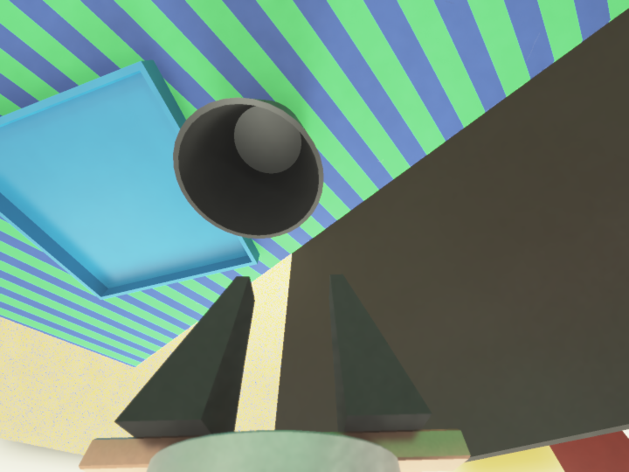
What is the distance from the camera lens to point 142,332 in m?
0.397

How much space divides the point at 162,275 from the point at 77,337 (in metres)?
0.228

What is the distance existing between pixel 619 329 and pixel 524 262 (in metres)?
0.146

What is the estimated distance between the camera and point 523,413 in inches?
13.53

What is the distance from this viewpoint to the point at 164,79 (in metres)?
0.200

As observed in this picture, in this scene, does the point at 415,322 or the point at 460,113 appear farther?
the point at 415,322

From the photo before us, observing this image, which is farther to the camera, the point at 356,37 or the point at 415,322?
the point at 415,322

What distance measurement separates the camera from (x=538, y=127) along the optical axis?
61.9 cm

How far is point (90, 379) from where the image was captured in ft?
6.537

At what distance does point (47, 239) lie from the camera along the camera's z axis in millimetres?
281

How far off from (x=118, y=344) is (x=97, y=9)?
0.442m

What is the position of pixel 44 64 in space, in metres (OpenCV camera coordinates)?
(-0.202, -0.128, 0.193)

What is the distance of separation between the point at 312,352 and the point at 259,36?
668 millimetres

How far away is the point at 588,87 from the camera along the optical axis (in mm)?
590

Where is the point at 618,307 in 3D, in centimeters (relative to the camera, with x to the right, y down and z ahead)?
(40.5, 9.5, 34.3)

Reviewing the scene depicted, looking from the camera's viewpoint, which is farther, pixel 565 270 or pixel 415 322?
pixel 415 322

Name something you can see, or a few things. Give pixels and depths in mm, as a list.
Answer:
- tray [110,187]: 250 mm
- cup [248,167]: 234 mm

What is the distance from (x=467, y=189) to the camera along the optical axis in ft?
2.143
